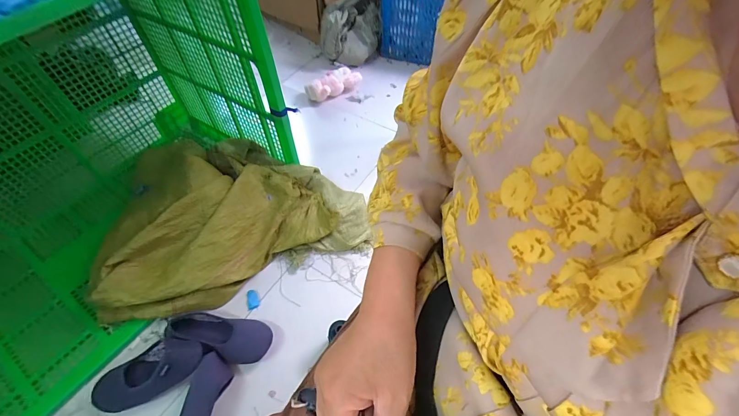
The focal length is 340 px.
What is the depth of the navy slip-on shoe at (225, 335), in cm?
79.2
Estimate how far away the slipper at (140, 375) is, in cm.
74.1
